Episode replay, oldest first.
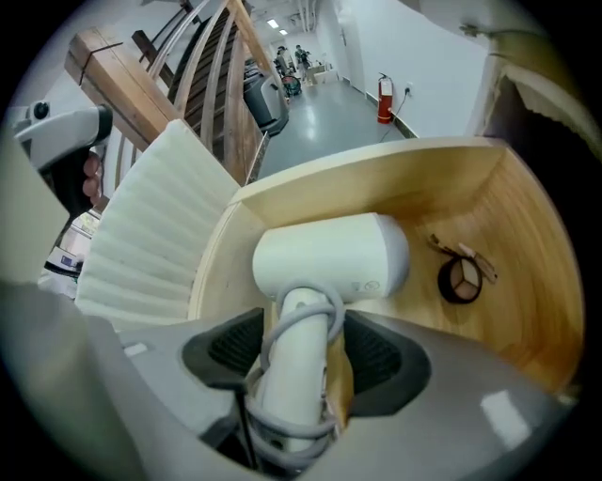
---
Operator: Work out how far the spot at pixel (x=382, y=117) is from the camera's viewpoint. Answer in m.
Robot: About 1.035 metres.
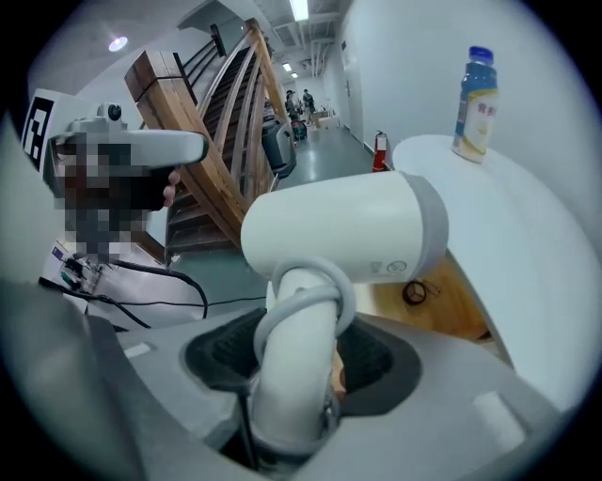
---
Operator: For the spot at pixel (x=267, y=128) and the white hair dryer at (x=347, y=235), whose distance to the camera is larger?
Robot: The spot at pixel (x=267, y=128) sits farther back.
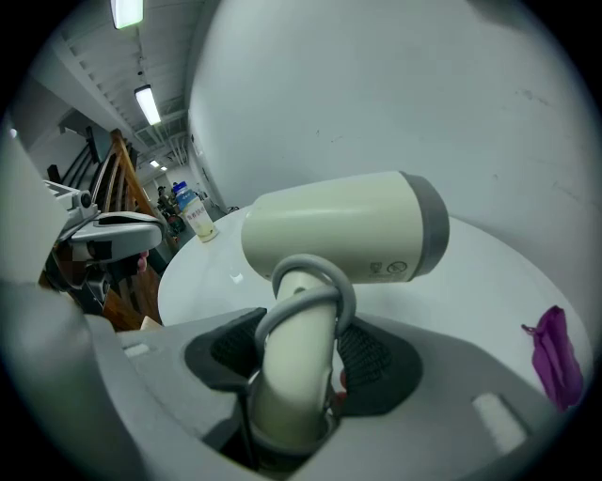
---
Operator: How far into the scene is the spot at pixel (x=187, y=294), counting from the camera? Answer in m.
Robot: 0.248 metres.
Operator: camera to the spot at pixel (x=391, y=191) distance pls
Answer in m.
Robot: Somewhere near 0.062 metres.
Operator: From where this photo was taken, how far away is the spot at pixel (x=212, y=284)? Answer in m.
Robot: 0.261 metres from the camera.
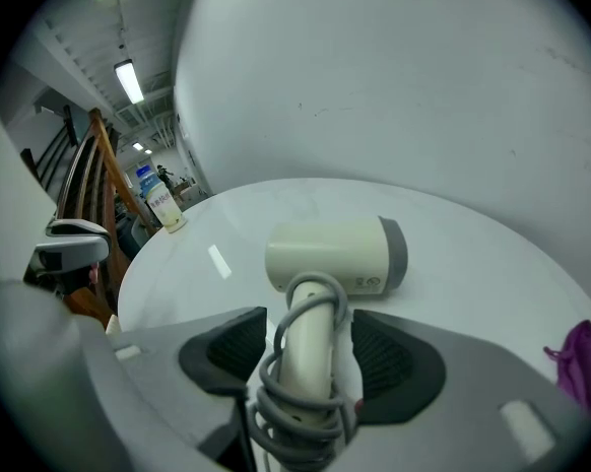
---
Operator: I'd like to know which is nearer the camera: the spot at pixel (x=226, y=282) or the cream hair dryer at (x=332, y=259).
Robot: The cream hair dryer at (x=332, y=259) is closer.
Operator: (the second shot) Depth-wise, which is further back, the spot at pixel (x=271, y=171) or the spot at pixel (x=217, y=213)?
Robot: The spot at pixel (x=271, y=171), I'd say.
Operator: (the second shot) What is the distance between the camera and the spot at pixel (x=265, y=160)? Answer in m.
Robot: About 1.501 metres.
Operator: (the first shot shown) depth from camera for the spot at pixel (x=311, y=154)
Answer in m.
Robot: Depth: 1.163 metres.
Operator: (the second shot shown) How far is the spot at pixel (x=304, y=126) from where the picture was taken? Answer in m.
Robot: 2.815 metres or so.
